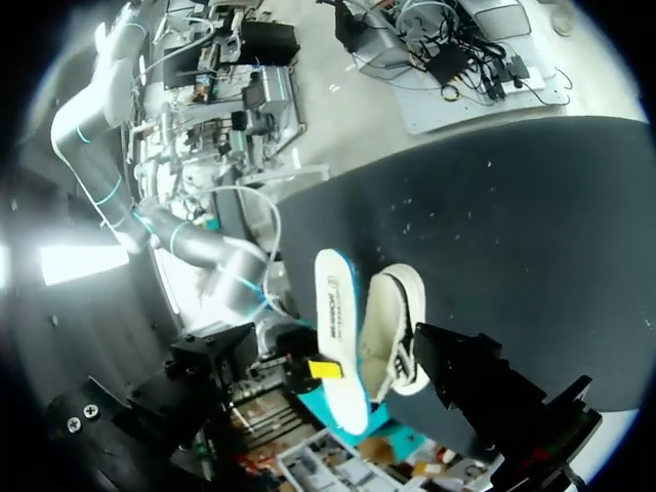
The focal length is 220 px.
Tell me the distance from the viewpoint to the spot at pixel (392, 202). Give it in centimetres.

The spot at pixel (392, 202) sits about 30.4 centimetres away.

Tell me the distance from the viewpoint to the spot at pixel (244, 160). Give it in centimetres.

About 283.2 centimetres.

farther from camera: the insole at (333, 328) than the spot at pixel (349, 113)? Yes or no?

no

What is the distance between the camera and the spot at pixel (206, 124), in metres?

Depth: 2.986 metres.

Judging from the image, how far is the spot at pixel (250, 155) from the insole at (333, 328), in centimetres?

Approximately 326.6 centimetres.

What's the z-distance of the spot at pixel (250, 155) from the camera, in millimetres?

Looks like 2788 millimetres.

